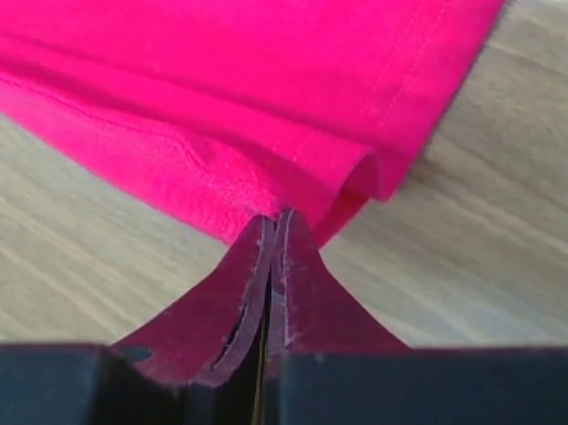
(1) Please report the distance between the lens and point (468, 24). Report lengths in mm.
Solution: I'd estimate 187 mm.
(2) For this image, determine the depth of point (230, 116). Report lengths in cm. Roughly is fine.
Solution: 22 cm, roughly.
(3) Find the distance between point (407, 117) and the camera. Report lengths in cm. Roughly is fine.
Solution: The camera is 20 cm from point (407, 117).
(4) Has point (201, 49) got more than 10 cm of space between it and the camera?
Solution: Yes.
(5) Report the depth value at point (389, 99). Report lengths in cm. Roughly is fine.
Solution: Looks like 20 cm.
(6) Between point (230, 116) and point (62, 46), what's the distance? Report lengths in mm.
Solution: Estimated: 73 mm.
